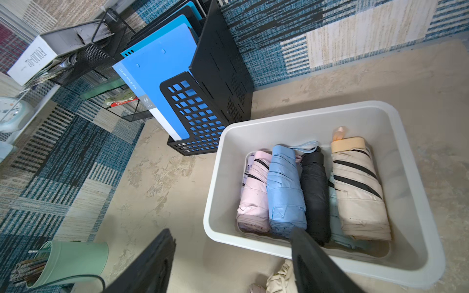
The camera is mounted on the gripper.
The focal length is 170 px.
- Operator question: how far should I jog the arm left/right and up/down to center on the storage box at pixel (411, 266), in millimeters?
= right 191, down 98
